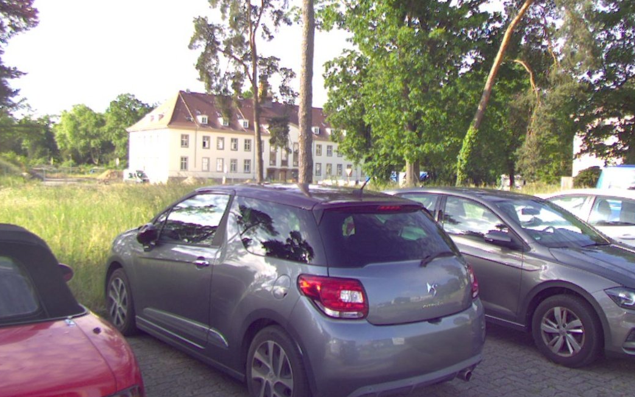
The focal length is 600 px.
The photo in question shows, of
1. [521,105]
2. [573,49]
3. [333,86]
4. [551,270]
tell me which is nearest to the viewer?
[551,270]

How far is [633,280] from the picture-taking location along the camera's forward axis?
5.02 m

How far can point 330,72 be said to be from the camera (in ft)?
242

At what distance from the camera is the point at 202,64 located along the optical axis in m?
51.7

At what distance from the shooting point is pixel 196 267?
14.6 ft

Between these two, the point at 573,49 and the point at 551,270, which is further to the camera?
the point at 573,49

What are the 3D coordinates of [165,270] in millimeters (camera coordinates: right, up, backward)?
(-1228, -556, -4878)

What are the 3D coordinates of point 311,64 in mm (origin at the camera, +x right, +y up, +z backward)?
(-190, 4180, -19461)

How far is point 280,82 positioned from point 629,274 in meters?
51.0

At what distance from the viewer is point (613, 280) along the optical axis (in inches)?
198

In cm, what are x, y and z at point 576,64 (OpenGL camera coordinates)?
(1714, 854, -3988)

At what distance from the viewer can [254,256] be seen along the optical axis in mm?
4051

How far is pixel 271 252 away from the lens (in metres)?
3.88

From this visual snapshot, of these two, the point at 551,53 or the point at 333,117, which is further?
the point at 333,117

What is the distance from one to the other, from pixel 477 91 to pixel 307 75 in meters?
24.4

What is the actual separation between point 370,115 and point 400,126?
2520 mm

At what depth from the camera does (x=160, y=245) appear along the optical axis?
5.10 metres

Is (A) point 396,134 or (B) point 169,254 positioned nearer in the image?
(B) point 169,254

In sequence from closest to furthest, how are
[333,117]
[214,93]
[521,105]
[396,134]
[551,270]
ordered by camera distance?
[551,270]
[521,105]
[396,134]
[214,93]
[333,117]

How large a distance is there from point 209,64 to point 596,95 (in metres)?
32.2

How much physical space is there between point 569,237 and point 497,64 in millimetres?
36867

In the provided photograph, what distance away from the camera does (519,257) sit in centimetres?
564

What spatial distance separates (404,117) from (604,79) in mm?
18178
